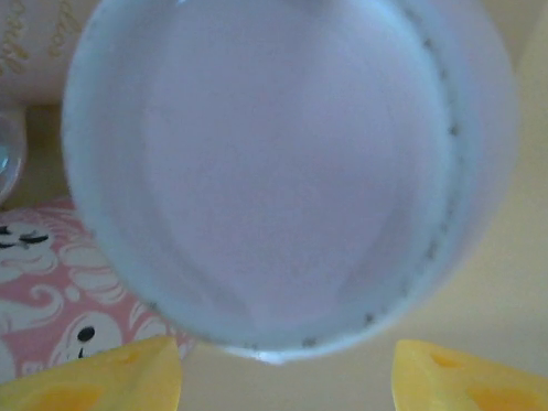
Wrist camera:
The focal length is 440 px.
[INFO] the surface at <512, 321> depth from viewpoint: 143 millimetres.
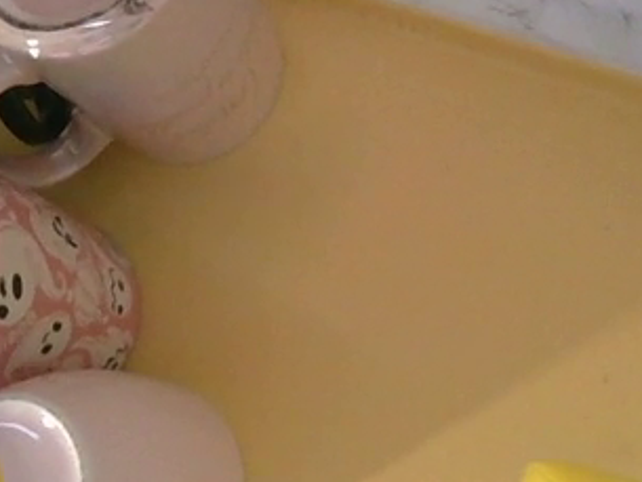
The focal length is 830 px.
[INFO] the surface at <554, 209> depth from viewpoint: 321 millimetres.
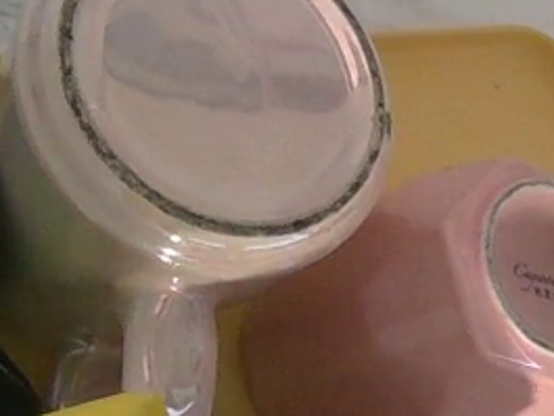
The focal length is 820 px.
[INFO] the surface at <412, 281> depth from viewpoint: 205 millimetres.
